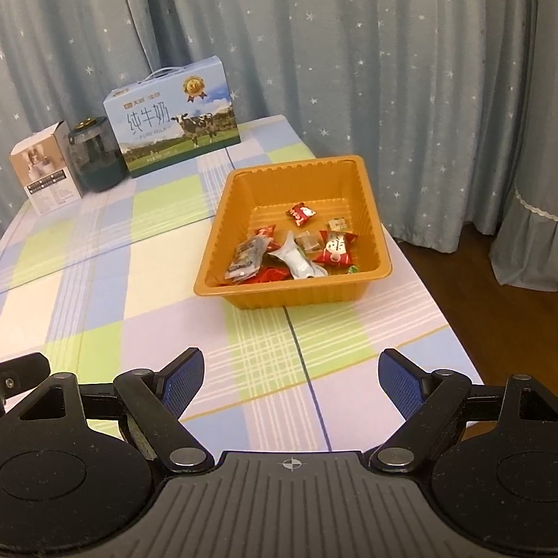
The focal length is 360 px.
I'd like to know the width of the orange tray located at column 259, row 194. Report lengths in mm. Looks like 213 mm.
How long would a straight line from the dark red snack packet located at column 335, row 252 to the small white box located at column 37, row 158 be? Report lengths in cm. Just about 70.8 cm.
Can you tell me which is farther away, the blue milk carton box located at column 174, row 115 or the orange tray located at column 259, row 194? It would be the blue milk carton box.
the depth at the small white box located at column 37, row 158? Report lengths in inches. About 25.0 in.
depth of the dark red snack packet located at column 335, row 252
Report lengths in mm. I'd estimate 444 mm.
